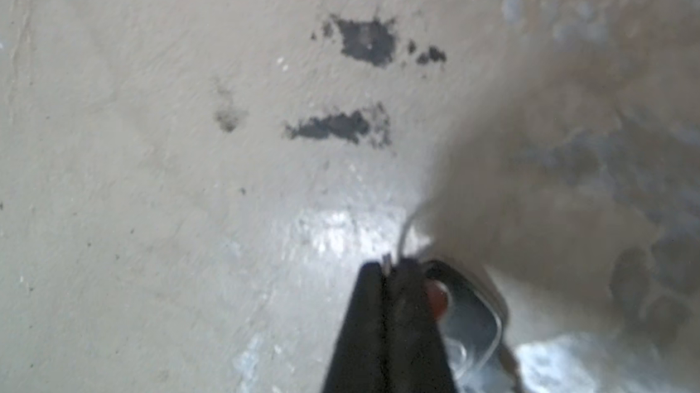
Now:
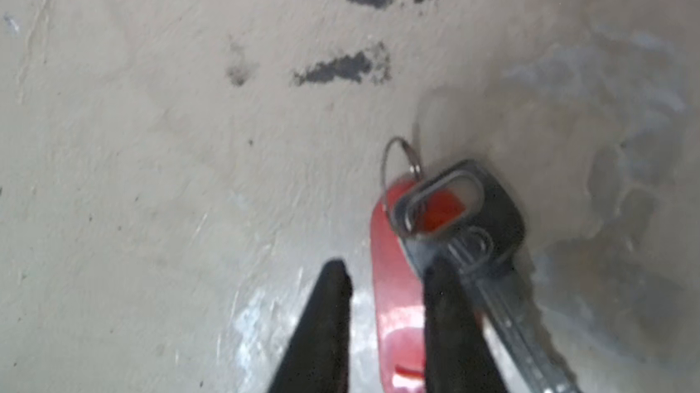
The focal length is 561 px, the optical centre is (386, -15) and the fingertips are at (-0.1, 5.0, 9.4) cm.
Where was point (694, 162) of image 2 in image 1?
out of view
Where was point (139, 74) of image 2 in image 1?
[125, 107]
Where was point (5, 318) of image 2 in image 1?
[17, 324]
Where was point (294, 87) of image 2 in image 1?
[286, 140]
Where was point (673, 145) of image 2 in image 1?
out of view
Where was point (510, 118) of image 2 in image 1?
[524, 203]
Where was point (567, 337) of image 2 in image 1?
out of view
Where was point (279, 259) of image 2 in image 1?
[276, 310]
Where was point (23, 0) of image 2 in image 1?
[3, 17]
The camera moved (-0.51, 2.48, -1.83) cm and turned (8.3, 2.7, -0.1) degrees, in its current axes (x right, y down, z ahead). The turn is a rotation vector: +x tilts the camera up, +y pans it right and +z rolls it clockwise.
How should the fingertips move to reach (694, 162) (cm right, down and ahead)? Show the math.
Match in image 1: out of view, so can't triangulate
Depth ≈ 10.0 cm
Right of the camera ≈ 5.5 cm
Down from the camera ≈ 3.0 cm
Offset = (right, down, depth) - fingertips = (5.5, 3.0, 10.0) - (-0.1, 5.0, 9.4) = (5.6, -2.0, 0.6) cm
Between the fingers? no
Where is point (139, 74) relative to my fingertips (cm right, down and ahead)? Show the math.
Match in image 1: (125, 107)
Lens distortion: small
Corrected for the turn = (125, 107) rotated by (-8.3, -2.7, 0.1) degrees = (79, 199)
Disparity in y = 199 - 74 = 125 px
Pixels from centre = 199 - (-15) = 214 px
Depth = (focal length · move down - pixels from centre · move ahead) / disparity = (561 · 2.48 - 214 · (-1.83)) / 125 = (1391.28 - (-391.62)) / 125 = 1782.9 / 125 = 14.3 cm
Right of the camera ≈ -6.2 cm
Down from the camera ≈ 2.1 cm
Offset = (right, down, depth) - fingertips = (-6.2, 2.1, 14.3) - (-0.1, 5.0, 9.4) = (-6.1, -2.9, 4.9) cm
Between the fingers? no
